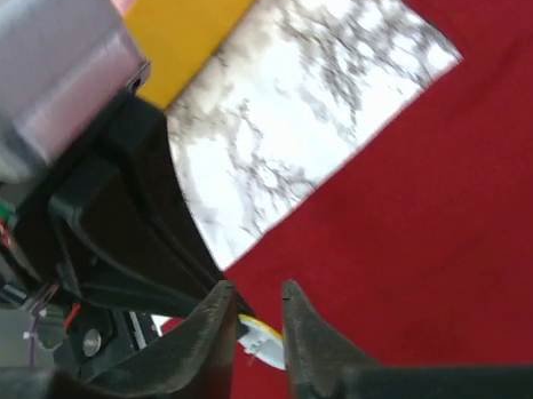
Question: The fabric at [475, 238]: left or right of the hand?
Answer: right

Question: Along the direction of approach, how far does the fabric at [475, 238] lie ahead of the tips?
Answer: 11.6 cm

